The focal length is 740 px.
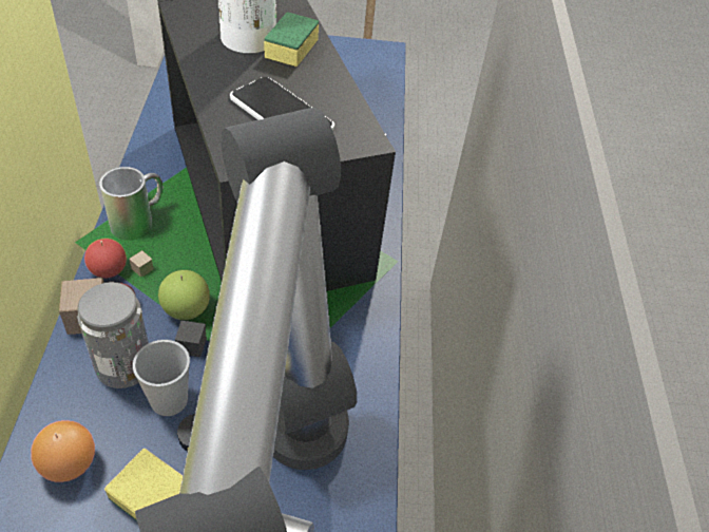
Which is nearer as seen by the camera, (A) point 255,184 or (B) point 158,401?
(A) point 255,184

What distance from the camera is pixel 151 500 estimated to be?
0.934 meters

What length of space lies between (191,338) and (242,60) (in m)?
0.435

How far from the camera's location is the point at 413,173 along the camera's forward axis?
272.7 centimetres

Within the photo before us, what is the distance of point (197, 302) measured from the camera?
3.677 ft

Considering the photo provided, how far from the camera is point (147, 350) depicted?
3.319ft

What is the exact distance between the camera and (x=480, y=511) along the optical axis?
1350 millimetres

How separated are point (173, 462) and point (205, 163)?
59.5 cm

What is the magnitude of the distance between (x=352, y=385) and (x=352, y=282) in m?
0.315

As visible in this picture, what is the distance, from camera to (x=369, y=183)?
3.492 feet

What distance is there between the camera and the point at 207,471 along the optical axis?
577 mm

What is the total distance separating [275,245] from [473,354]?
948 mm

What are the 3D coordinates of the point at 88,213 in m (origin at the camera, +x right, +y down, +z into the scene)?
(-0.756, -0.148, 2.103)

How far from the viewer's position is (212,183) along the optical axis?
4.420 ft

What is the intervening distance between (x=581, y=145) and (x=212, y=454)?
0.631 meters

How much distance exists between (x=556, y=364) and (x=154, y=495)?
0.545m

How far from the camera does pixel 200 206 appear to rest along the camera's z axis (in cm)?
130.6

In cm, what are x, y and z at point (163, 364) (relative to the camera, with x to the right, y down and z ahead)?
(-27.0, 13.9, 104.5)

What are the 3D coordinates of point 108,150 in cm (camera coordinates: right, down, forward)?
(-89.2, -41.8, 268.3)
